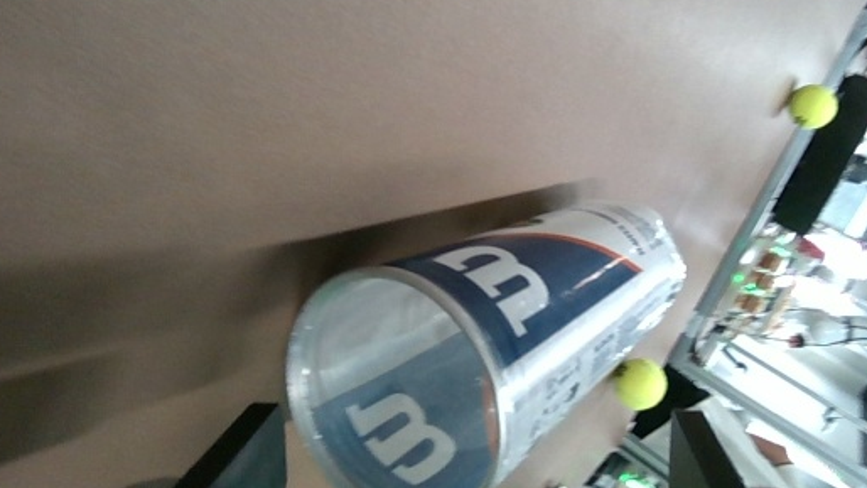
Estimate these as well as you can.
From where the picture was taken, the can is about 7.6 in away.
Horizontally, the can is offset from the gripper to the left.
